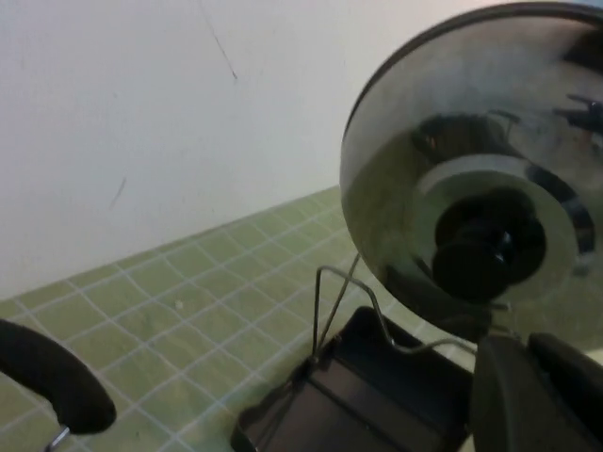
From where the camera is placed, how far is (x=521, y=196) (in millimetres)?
239

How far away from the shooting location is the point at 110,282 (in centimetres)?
56.4

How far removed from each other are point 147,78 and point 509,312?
37.9 centimetres

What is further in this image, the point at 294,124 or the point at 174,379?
the point at 294,124

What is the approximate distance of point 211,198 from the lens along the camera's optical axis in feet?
2.193

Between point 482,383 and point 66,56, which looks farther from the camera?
point 66,56

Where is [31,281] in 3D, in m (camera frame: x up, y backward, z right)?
(-0.043, -0.518, -0.240)

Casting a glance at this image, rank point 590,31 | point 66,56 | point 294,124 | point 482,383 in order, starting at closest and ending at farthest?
point 482,383, point 590,31, point 66,56, point 294,124

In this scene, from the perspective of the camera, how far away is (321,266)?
2.317 feet

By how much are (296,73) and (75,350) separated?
39.6cm

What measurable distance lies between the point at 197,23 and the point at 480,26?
34.9 cm

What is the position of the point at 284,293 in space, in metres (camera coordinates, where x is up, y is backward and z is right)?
(-0.067, -0.638, -0.015)

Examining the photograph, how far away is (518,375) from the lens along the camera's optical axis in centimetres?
9.3

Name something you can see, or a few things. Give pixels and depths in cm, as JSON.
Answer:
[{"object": "rack", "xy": [366, 395], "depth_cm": 53.0}, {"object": "lid", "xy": [453, 141], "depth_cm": 24.5}]

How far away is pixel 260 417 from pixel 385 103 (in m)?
0.303

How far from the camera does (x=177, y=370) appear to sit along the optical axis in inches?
19.31

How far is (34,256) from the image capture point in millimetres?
505

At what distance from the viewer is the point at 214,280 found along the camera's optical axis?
0.620 meters
